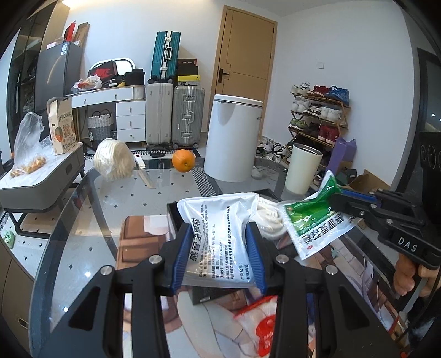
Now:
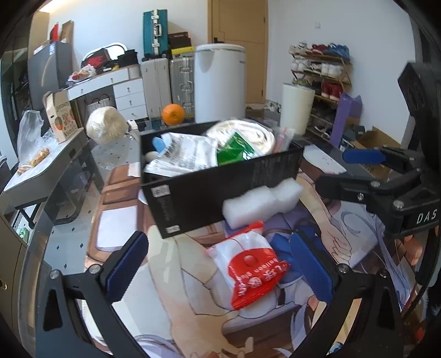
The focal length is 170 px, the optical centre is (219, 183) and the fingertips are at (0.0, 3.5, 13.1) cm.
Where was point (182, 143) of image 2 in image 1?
[212, 219]
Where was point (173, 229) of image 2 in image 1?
[205, 299]
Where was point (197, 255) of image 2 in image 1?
[226, 319]
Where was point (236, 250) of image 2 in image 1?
[261, 316]
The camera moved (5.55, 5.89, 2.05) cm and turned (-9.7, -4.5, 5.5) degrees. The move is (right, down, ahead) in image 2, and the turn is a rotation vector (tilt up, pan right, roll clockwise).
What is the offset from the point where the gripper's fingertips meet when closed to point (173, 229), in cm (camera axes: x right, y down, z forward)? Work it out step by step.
In image 1: (205, 299)
Lens distortion: large, but it has little effect on this depth
Without the rotation = (205, 299) rotated by (9.7, 4.5, -5.5) degrees = (228, 261)
Shift in x = 228 - 173 = 55 px
Pixels from centre = 228 - 219 = 9 px
Depth = (focal length × move right - pixels from centre × move ahead) / shift = (170 × 5.55 - 9 × 2.05) / 55 = (943.5 - 18.45) / 55 = 925.05 / 55 = 16.8 cm
Right of the camera ≈ -4.9 cm
Down from the camera ≈ 4.9 cm
Offset = (right, down, depth) - fingertips = (-4.9, 4.9, 16.8) - (0.0, 3.5, 13.1) = (-4.9, 1.4, 3.7) cm
Between the fingers? no
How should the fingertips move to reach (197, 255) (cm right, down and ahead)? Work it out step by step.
In image 1: (226, 319)
Lens distortion: too large to triangulate
Depth ≈ 15.4 cm
Right of the camera ≈ -2.2 cm
Down from the camera ≈ 7.1 cm
Offset = (right, down, depth) - fingertips = (-2.2, 7.1, 15.4) - (0.0, 3.5, 13.1) = (-2.2, 3.6, 2.3) cm
Between the fingers? no
